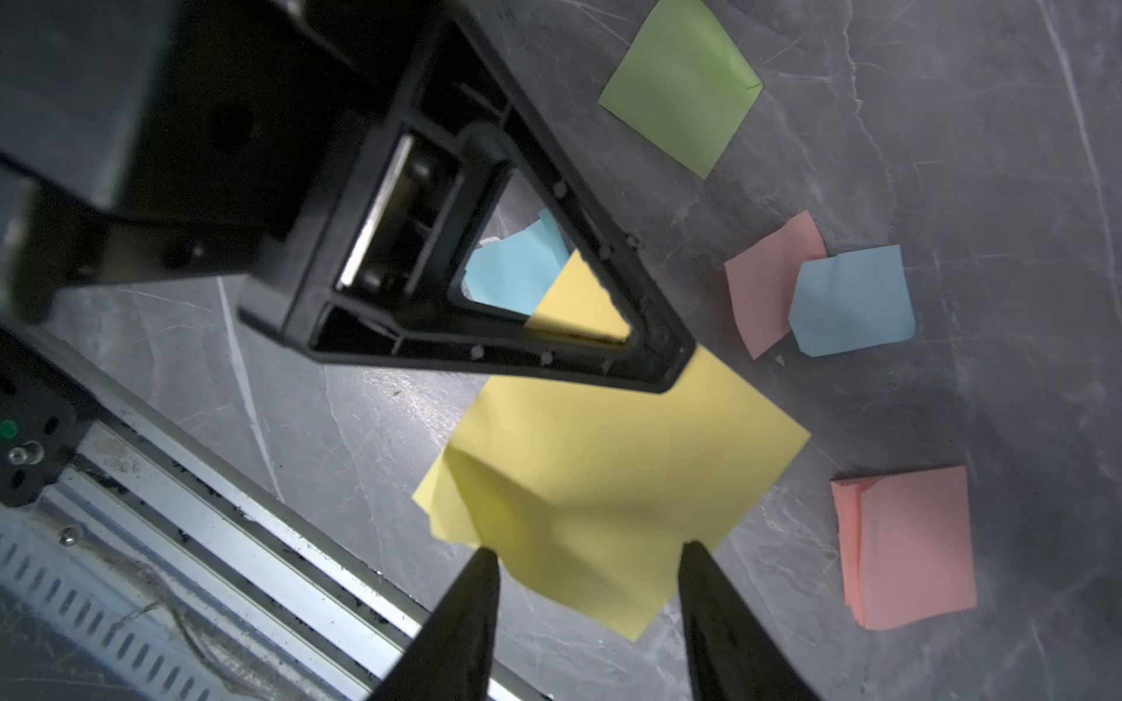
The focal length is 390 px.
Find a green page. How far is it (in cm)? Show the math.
Position in the image: (684, 89)
Opposite edges: (632, 44), (744, 116)
Size in the image = sqrt((744 - 632)^2 + (116 - 44)^2) = 133 px
True size ≈ 7.4 cm
Depth = focal length * true size / size in the image = 390 * 7.4 / 133 = 21.7 cm
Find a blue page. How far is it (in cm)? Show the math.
Position in the image: (851, 308)
Opposite edges: (789, 313), (907, 290)
Size in the image = sqrt((907 - 789)^2 + (313 - 290)^2) = 120 px
True size ≈ 6.6 cm
Depth = focal length * true size / size in the image = 390 * 6.6 / 120 = 21.4 cm
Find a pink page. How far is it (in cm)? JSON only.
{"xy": [761, 271], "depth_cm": 22.3}
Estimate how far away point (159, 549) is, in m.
0.236
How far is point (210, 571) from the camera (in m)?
0.236
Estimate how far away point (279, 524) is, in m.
0.235
